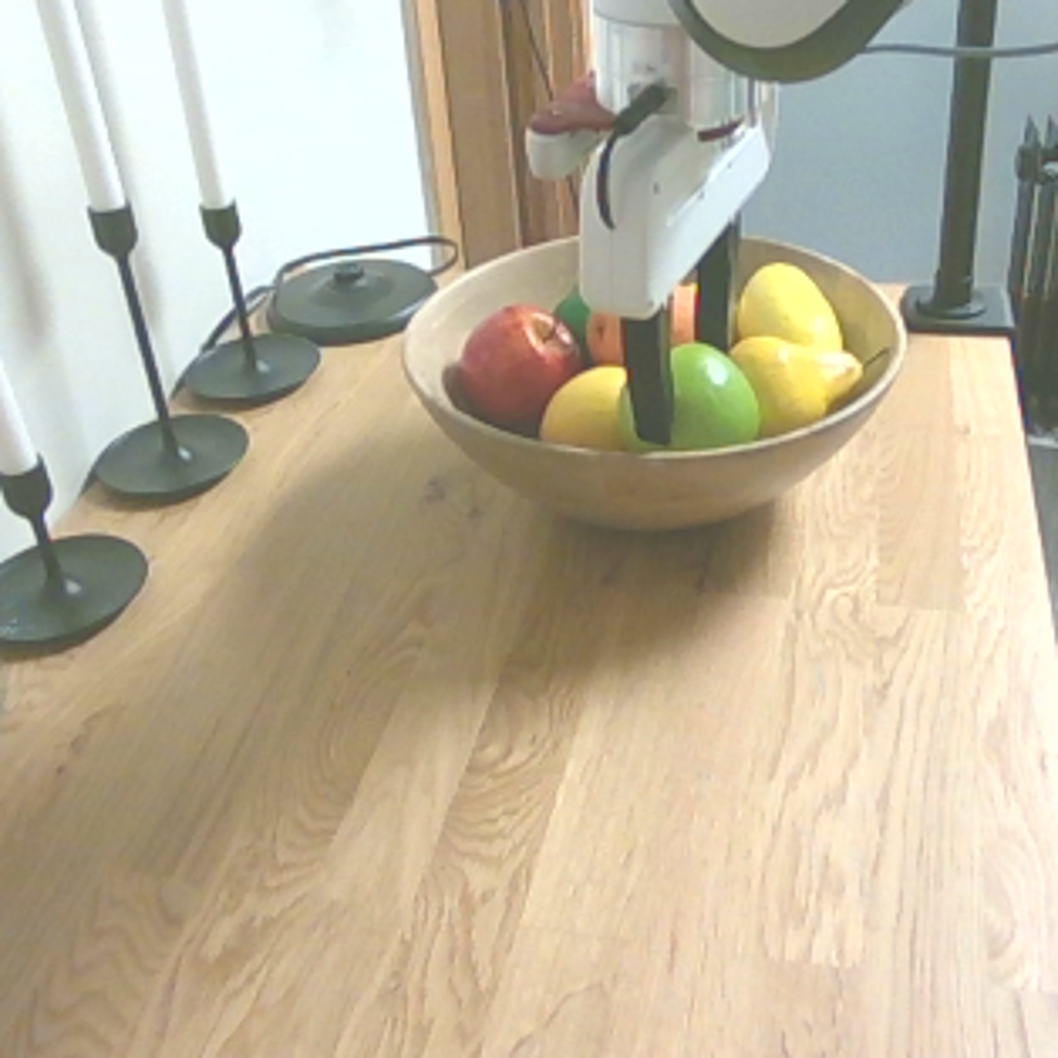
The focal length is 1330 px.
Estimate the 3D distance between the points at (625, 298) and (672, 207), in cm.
5.3
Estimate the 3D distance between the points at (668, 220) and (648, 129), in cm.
4.3
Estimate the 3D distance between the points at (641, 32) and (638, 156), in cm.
5.9
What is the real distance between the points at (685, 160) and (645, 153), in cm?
3.4
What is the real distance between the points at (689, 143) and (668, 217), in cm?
3.8
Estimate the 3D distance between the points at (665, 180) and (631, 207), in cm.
2.6
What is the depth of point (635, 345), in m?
0.684
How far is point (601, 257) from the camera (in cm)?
61.5
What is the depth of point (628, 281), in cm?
61.5
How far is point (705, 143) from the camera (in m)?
0.648
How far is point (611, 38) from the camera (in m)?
0.624
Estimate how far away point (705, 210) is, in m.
0.675
